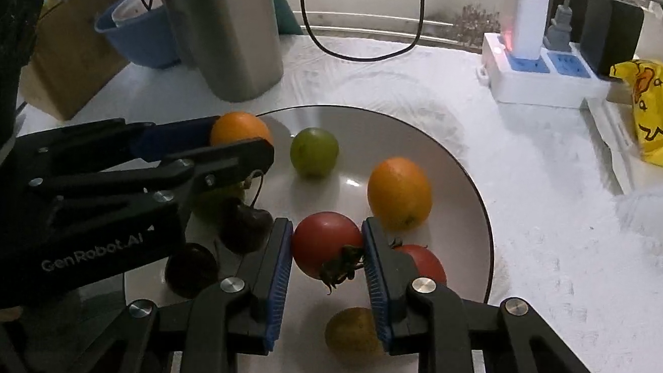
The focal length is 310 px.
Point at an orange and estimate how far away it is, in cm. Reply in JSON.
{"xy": [399, 189], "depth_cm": 13.6}
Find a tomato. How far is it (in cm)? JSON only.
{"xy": [320, 237], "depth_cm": 10.8}
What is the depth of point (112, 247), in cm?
6.6
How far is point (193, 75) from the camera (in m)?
0.307
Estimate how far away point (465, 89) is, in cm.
22.9
